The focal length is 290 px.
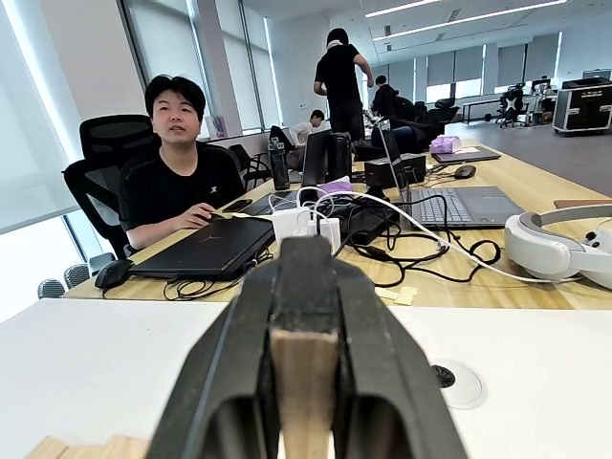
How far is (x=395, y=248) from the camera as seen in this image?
595 millimetres

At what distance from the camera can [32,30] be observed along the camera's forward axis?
1206 millimetres

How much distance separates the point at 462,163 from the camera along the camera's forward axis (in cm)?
127.3

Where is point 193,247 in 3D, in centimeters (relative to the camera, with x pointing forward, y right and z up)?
(70.9, -27.3, -0.2)

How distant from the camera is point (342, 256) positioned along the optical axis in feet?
1.94

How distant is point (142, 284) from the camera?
60.4cm

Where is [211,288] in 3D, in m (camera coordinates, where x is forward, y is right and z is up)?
(0.550, -0.177, -0.079)

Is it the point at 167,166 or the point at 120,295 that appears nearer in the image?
the point at 120,295

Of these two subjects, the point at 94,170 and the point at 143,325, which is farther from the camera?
the point at 94,170

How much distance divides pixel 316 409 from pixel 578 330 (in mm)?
391

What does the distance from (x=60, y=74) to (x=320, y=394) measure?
1.79 metres

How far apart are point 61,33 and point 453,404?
1863 millimetres

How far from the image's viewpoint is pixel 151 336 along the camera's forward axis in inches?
16.64

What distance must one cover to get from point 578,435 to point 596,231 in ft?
1.18

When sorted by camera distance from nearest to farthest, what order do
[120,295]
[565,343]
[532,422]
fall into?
[532,422] < [565,343] < [120,295]

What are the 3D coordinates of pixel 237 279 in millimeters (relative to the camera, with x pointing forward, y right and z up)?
(567, -133, -65)

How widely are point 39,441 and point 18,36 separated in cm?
179.6

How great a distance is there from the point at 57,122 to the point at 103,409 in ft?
5.35

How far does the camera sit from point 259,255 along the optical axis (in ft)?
2.12

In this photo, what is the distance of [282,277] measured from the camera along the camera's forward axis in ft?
0.24

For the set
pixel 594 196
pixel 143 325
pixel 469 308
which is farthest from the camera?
pixel 594 196

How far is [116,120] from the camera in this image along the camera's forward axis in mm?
1229
